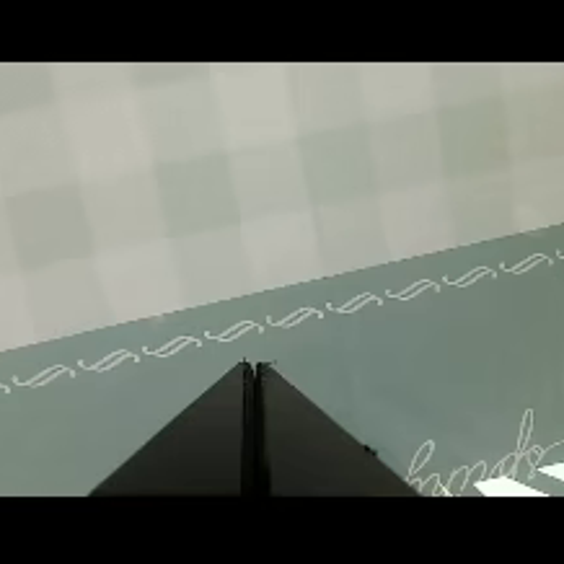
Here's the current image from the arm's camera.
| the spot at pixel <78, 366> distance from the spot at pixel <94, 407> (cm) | 2.4 |
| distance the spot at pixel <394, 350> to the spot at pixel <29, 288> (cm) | 20.2 |
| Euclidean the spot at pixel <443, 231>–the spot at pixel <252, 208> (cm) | 10.9 |
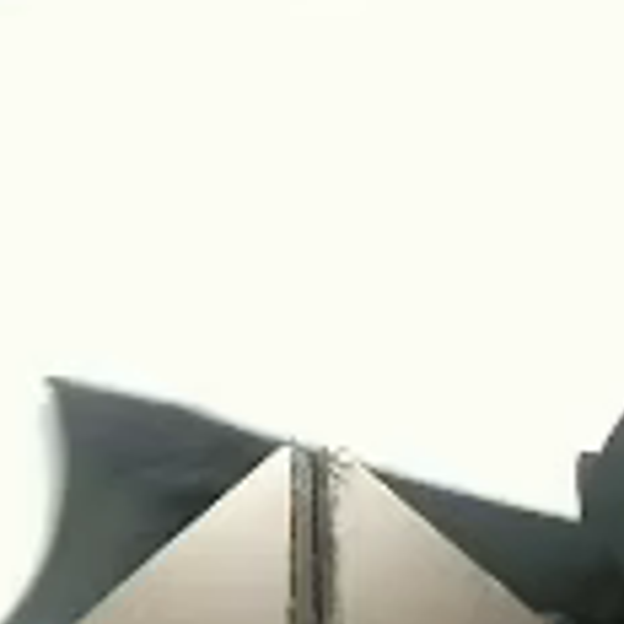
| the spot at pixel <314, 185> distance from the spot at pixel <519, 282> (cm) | 12.4 |
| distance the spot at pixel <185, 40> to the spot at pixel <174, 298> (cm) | 15.6 |
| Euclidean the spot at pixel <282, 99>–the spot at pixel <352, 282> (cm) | 11.2 |
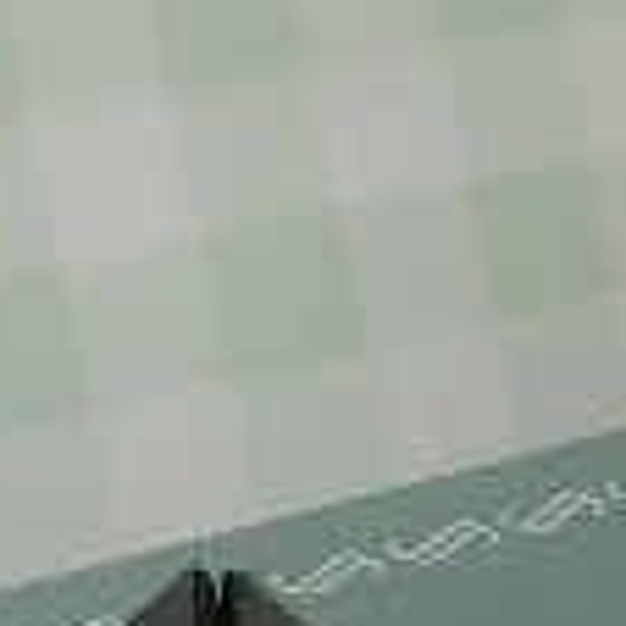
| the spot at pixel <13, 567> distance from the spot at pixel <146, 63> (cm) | 13.6 |
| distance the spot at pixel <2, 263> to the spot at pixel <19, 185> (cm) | 2.0 |
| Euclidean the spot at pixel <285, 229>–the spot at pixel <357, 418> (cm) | 5.5 |
